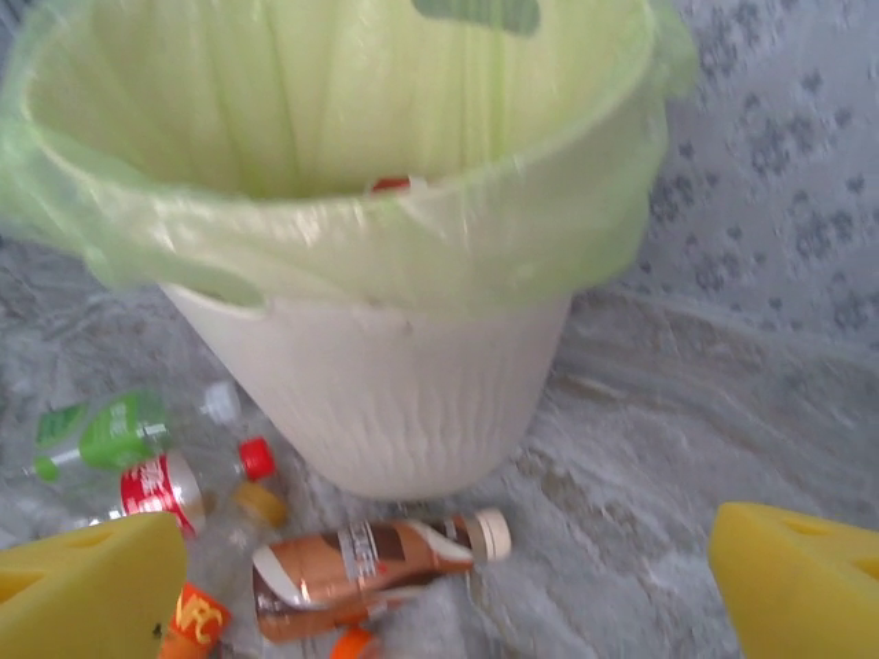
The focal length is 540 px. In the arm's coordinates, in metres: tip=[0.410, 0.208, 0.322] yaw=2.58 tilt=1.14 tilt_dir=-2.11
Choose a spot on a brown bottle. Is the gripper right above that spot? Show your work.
Brown bottle: at (364, 563)
Going straight down, the gripper lands: below the image
Gap right in the image: about -0.061 m
Gap up in the image: about 0.068 m
Image right, in the arm's axes = (cos(yaw), sin(yaw)) = (cos(2.58), sin(2.58)) = (-0.846, 0.533)
Image up, in the arm's axes = (-sin(yaw), cos(yaw)) = (-0.533, -0.846)
Move = gap right * image right + gap up * image up = -0.061 * (-0.846, 0.533) + 0.068 * (-0.533, -0.846) = (0.015, -0.090) m
New position = tip + move = (0.410, 0.208) + (0.015, -0.090) = (0.425, 0.118) m
Length of the move = sqrt(0.015^2 + (-0.090)^2) = 0.091 m
Lined up (within 0.02 m)? 0.091 >= 0.02, so no
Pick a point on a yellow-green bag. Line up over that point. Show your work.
Yellow-green bag: at (344, 234)
Going straight down, the gripper lands: below the image
Gap right in the image: about -0.030 m
Gap up in the image: about 0.090 m
Image right, in the arm's axes = (cos(yaw), sin(yaw)) = (cos(2.58), sin(2.58)) = (-0.846, 0.533)
Image up, in the arm's axes = (-sin(yaw), cos(yaw)) = (-0.533, -0.846)
Move = gap right * image right + gap up * image up = -0.030 * (-0.846, 0.533) + 0.090 * (-0.533, -0.846) = (-0.023, -0.092) m
New position = tip + move = (0.410, 0.208) + (-0.023, -0.092) = (0.387, 0.116) m
Length of the move = sqrt((-0.023)^2 + (-0.092)^2) = 0.095 m
Lined up to begin with (within 0.02 m)? 0.095 >= 0.02, so no
